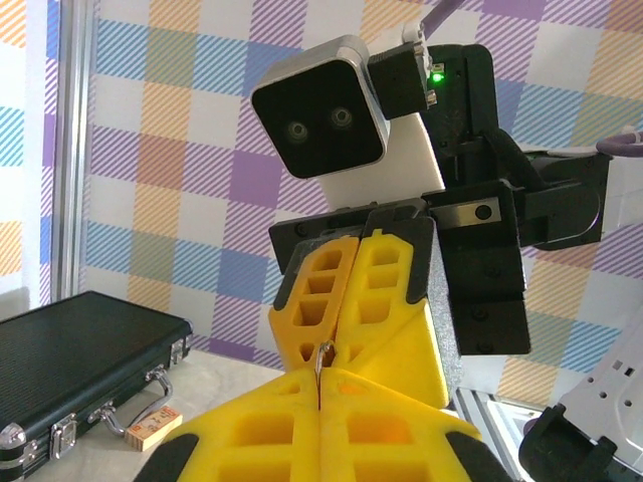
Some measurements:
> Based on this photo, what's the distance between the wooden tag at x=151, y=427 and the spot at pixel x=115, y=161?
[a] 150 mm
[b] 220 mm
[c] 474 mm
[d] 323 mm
[c] 474 mm
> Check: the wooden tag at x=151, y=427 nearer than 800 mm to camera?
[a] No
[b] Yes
[b] Yes
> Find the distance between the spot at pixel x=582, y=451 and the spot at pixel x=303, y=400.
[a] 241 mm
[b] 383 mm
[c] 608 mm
[b] 383 mm
